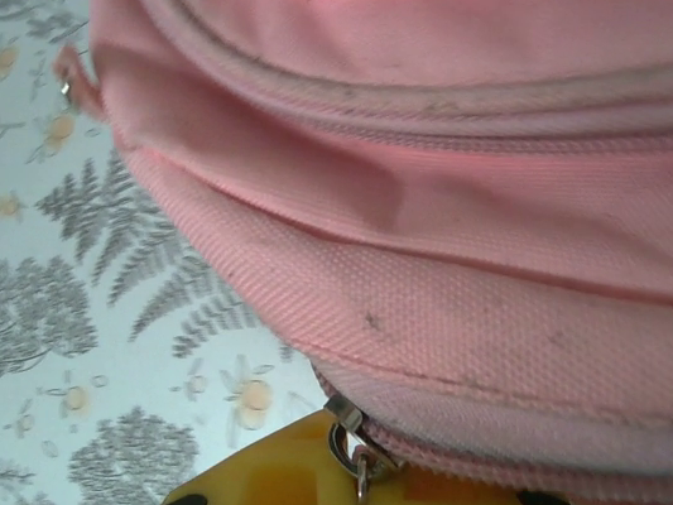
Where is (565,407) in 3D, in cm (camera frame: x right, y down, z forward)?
(3.0, 2.0, 6.3)

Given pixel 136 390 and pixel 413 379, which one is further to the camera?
pixel 136 390

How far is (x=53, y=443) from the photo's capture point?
7.99 inches

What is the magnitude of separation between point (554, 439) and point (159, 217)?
0.582ft

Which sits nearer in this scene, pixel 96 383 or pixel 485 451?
pixel 485 451

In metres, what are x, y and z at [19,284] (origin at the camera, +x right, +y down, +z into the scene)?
(-0.141, 0.014, 0.223)

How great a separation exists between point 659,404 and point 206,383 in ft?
0.513

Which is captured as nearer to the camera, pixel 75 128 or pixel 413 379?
pixel 413 379

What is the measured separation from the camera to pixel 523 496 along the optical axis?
0.061 meters

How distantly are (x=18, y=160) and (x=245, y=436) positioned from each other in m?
0.170

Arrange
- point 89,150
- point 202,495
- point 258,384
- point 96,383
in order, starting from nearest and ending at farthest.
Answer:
point 202,495 → point 258,384 → point 96,383 → point 89,150

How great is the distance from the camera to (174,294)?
19.7 centimetres

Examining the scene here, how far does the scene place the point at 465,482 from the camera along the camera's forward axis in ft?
0.223

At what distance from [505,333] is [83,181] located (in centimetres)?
20.8

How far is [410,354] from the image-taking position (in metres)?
0.071

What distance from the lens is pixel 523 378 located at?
0.066 meters

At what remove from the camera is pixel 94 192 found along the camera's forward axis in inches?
8.59

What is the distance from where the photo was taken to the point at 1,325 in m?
0.222

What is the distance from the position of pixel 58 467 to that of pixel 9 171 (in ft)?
0.449

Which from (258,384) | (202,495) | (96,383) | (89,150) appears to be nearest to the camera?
(202,495)

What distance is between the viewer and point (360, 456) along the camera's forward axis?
0.073 metres

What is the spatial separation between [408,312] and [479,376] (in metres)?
0.014

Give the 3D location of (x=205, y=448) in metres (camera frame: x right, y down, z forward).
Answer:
(-0.048, 0.072, 0.182)
